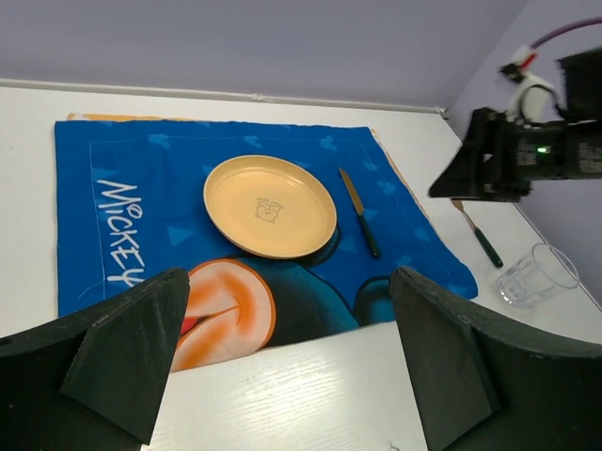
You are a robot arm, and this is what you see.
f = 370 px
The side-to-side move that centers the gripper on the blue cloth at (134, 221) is 21 centimeters left.
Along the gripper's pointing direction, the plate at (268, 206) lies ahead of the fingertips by 30 centimeters.
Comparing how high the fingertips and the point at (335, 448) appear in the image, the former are higher.
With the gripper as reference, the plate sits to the left.
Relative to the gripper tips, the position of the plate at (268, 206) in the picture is higher.
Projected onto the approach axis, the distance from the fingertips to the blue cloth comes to 23 centimeters.
